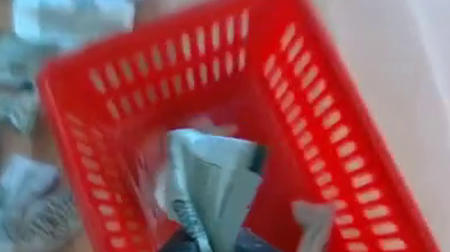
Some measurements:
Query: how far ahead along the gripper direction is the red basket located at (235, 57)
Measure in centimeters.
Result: Around 10.0cm.
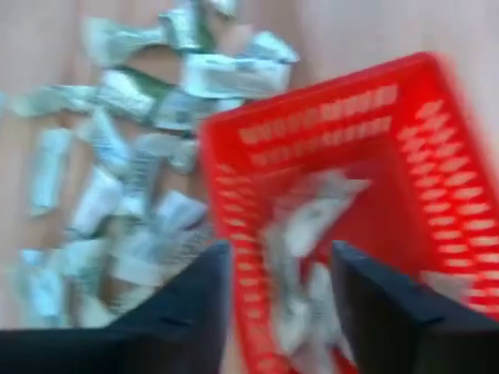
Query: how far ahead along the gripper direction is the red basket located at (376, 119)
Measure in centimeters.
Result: Around 8.9cm.
